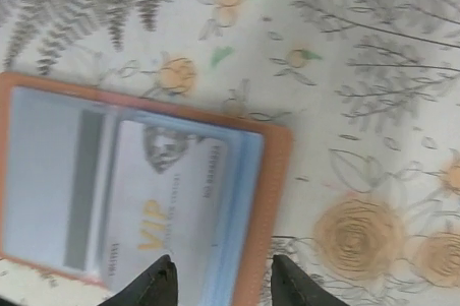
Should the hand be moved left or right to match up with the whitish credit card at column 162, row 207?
left
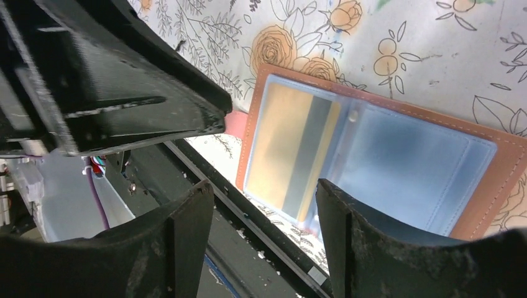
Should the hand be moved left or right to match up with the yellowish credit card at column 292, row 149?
right
